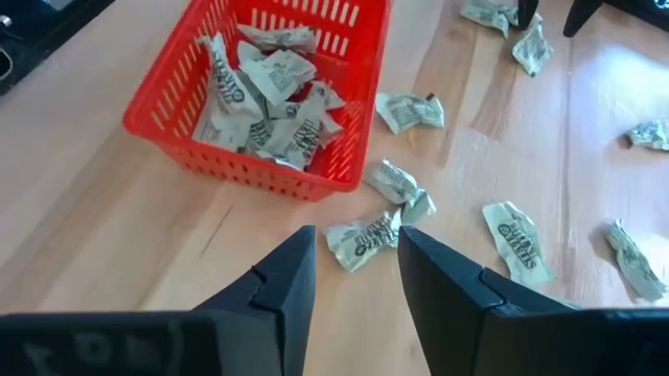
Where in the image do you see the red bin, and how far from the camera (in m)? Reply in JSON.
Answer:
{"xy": [262, 95], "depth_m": 0.217}

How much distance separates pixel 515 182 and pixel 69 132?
305 mm

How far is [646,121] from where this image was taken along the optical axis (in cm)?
32.4

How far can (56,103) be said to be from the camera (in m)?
0.207

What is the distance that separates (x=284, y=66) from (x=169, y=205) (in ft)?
0.388

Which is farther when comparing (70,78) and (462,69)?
(462,69)

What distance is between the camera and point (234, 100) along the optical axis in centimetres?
21.0

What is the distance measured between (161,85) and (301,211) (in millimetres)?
103

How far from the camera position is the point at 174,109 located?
187 mm

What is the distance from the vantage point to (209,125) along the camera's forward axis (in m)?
0.215

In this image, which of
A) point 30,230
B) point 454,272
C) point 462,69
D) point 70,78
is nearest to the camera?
point 454,272

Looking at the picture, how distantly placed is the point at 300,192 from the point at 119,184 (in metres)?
0.105

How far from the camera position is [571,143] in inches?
11.42

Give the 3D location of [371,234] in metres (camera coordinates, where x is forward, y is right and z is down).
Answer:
(0.207, 0.024, 0.029)

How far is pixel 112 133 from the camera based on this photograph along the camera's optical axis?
207mm

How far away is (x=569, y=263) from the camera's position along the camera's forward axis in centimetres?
23.9

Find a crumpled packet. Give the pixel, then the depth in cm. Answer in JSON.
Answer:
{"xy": [361, 240], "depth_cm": 20.5}

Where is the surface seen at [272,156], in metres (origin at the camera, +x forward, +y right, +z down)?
(0.192, -0.033, -0.017)

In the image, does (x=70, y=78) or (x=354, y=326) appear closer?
(x=354, y=326)
